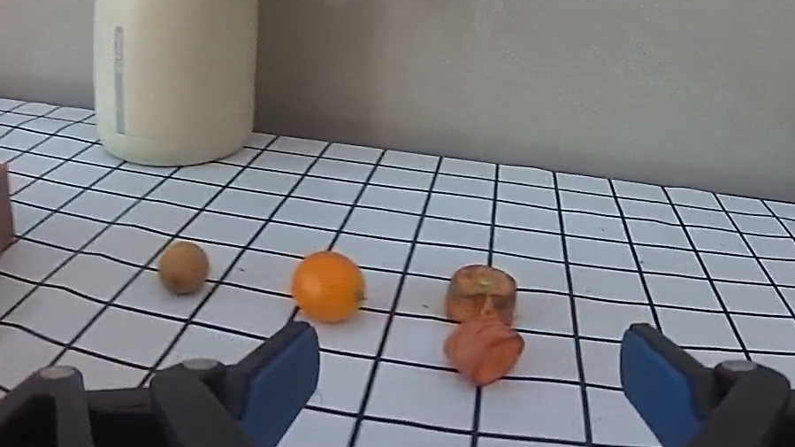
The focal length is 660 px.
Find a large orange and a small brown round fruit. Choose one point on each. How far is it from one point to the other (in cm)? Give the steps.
Large orange: at (328, 286), depth ≈ 30.0 cm
Small brown round fruit: at (180, 262), depth ≈ 30.4 cm
Difference in the image plane ≈ 7.8 cm
Depth difference = 30.4 - 30.0 = 0.4 cm
Total distance = sqrt(difference in the image plane^2 + depth difference^2) = sqrt(7.8^2 + 0.4^2) = 7.8 cm
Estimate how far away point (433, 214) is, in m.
0.441
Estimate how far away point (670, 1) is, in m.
0.523
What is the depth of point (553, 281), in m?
0.376
